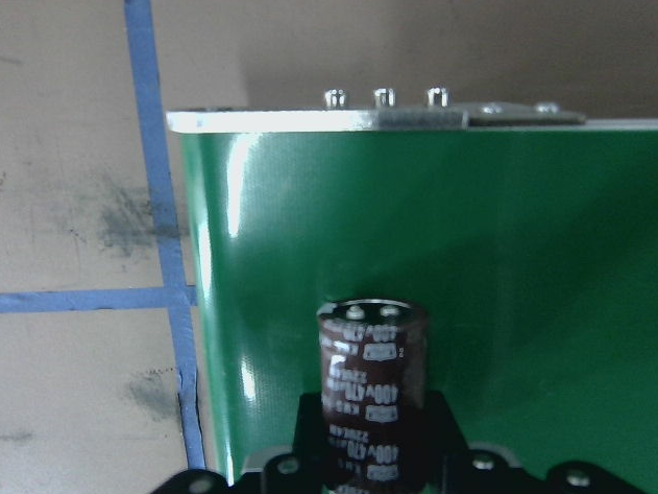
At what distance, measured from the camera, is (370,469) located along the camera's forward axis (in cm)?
12.3

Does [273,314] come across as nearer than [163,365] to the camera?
Yes

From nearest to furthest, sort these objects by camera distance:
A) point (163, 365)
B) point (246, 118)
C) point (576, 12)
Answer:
point (246, 118) → point (576, 12) → point (163, 365)

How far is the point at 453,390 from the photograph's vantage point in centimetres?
15.9

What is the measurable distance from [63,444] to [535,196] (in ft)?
0.832

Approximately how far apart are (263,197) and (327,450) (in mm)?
72

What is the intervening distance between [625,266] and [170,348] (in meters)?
0.192

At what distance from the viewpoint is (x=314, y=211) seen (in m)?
0.141

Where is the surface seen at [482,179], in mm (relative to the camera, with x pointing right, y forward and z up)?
(44, 138, 20)

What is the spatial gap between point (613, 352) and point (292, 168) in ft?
0.395

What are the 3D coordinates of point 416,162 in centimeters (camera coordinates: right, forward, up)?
(2.5, 13.6, 2.4)

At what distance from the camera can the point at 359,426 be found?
12.3 cm

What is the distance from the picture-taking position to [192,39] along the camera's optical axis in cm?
18.8

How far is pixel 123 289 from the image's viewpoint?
222mm

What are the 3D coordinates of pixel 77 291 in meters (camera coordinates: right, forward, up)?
(-0.115, 0.222, -0.021)

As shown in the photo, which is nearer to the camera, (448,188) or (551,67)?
(448,188)

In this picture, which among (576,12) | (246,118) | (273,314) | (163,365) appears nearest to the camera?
(246,118)

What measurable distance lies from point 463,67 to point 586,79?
0.166ft

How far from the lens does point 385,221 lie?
142 millimetres

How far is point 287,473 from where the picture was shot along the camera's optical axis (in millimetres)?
110

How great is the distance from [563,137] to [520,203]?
21mm

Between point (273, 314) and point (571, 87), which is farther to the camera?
point (571, 87)

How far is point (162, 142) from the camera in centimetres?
20.1
